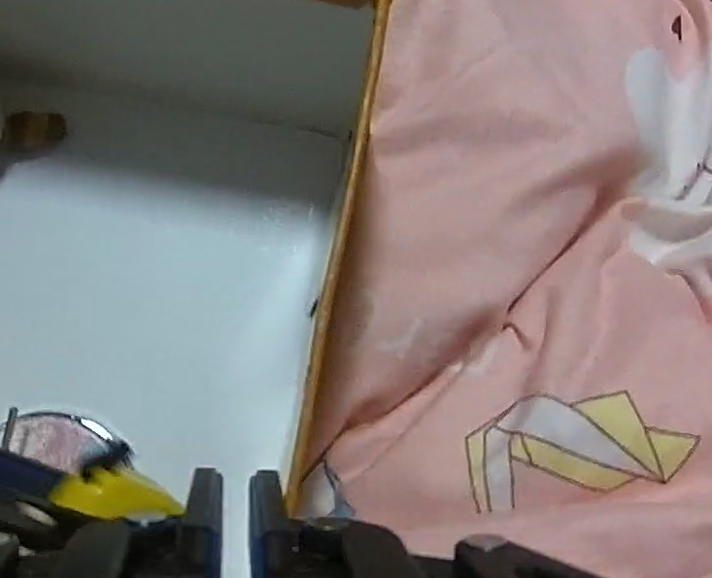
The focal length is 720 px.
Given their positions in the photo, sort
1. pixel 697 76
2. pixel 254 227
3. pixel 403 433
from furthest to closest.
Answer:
pixel 697 76 → pixel 254 227 → pixel 403 433

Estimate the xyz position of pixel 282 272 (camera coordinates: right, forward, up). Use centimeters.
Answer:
(-2.9, 28.9, 0.7)

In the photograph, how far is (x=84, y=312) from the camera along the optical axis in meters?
0.276

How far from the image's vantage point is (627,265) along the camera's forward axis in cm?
29.5

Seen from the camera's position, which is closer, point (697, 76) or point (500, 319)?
point (500, 319)

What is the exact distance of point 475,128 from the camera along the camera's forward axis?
0.944 feet

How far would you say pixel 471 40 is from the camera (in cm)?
29.8

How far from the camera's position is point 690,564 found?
0.226m

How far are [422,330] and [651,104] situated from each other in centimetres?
15.8

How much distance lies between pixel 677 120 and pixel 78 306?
28.5 centimetres

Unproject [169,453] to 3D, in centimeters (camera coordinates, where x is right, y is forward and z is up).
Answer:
(-7.0, 26.7, -6.3)

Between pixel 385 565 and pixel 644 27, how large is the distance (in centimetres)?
32.7

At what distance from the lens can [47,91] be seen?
300 mm

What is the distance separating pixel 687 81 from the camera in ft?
1.074

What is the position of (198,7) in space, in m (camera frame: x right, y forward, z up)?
(-0.051, 0.234, 0.097)

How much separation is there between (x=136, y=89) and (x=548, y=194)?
177 millimetres

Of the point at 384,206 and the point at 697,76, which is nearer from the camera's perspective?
the point at 384,206

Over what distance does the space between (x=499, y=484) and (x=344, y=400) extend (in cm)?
6.4

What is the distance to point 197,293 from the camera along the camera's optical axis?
284 millimetres

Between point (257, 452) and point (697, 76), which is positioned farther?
point (697, 76)

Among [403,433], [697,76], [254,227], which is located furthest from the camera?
[697,76]

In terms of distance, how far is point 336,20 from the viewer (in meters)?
0.228

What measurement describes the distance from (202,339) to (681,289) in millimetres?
199
